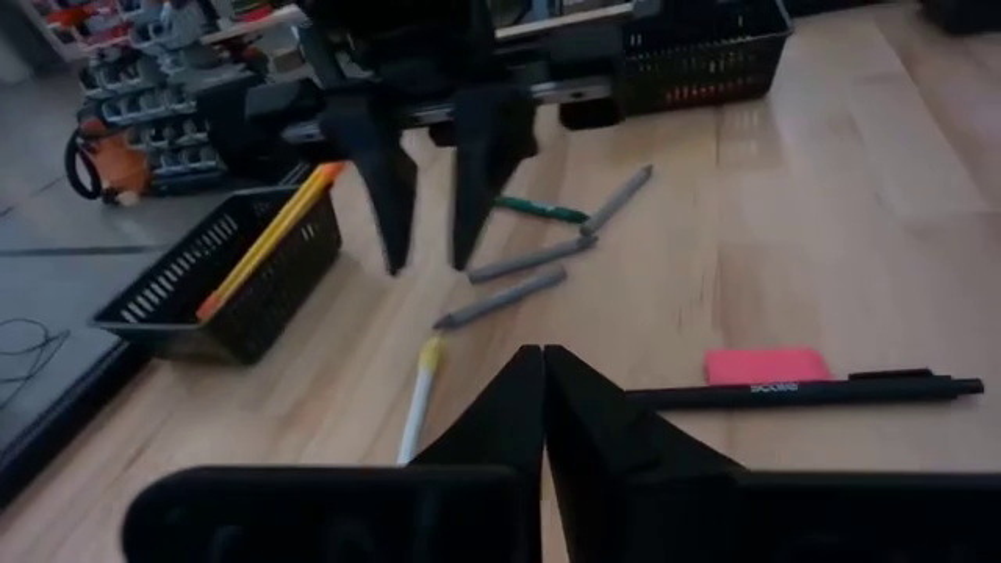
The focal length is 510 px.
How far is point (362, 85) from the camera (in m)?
0.235
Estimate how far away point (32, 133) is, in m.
4.404
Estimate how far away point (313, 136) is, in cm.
25.7
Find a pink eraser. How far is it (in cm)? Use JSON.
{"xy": [787, 365], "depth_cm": 22.4}
